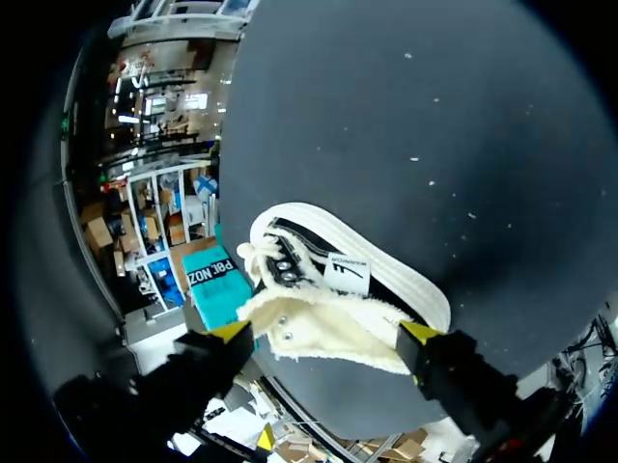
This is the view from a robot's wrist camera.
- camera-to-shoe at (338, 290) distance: 5.6 inches
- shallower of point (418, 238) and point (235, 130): Point (418, 238)
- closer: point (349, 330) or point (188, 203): Point (349, 330)
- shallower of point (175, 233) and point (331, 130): Point (331, 130)
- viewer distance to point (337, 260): 6.4 inches
